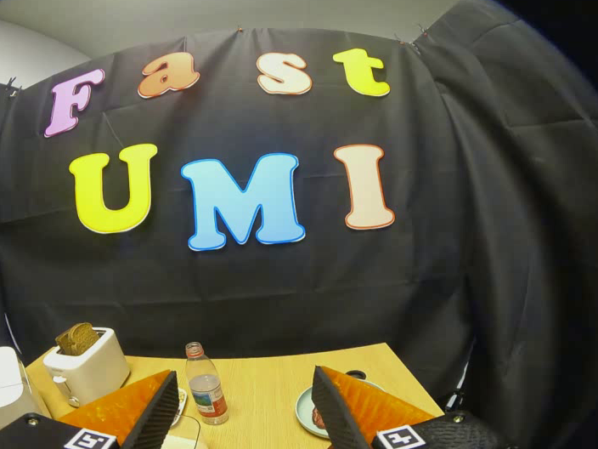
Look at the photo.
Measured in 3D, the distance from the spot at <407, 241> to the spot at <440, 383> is 61.9 centimeters.
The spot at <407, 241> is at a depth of 83.3 centimeters.
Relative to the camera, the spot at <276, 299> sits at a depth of 76.9 centimeters.
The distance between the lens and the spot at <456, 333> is 77.6 centimeters.
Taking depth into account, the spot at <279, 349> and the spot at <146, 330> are 42.8 centimeters apart.
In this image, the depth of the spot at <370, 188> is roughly 83.6 centimeters.
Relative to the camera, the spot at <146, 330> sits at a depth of 69.2 centimeters.
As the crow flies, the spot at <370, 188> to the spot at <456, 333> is 63.9 centimeters.
